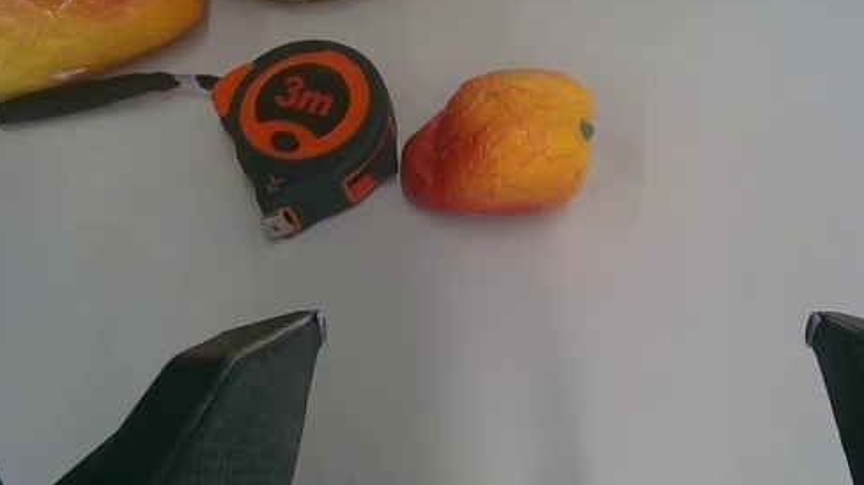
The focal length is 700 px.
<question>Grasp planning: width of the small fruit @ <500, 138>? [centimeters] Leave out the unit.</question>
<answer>6.4</answer>
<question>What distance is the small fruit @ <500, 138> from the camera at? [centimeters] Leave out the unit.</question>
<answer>22.2</answer>
